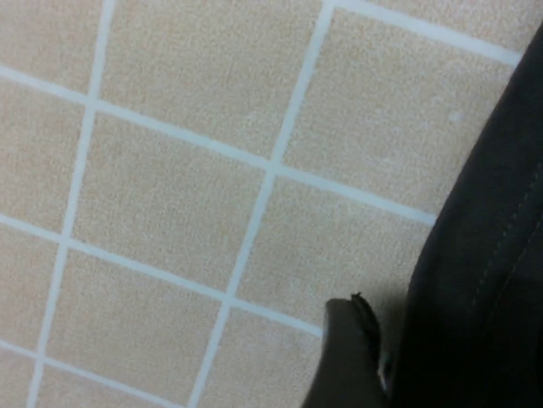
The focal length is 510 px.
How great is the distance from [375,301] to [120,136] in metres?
0.080

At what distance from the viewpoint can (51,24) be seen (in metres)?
0.124

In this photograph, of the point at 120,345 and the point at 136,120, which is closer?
the point at 136,120

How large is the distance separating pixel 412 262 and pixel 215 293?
54 millimetres

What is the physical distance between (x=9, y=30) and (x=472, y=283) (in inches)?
4.99

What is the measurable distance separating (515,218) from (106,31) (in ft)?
0.341

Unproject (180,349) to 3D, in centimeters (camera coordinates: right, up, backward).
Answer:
(-2.7, -4.3, -14.9)

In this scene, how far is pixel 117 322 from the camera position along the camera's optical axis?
14.9cm

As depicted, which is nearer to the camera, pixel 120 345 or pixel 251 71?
pixel 251 71

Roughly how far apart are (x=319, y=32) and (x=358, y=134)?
0.99 inches

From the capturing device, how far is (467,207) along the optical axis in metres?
0.117

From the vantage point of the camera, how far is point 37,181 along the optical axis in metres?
0.138

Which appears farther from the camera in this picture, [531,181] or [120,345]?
[120,345]

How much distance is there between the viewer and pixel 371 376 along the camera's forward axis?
0.087 meters

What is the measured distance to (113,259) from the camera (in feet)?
0.468

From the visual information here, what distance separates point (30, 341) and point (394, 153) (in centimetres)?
12.1

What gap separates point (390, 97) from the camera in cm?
11.9

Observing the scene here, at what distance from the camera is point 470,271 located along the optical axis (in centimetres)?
11.9

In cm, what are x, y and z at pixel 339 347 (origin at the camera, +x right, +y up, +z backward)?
(1.3, -2.7, -9.4)

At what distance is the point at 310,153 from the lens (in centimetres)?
12.6

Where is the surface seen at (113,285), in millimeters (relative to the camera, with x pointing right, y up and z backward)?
(-45, -23, -145)
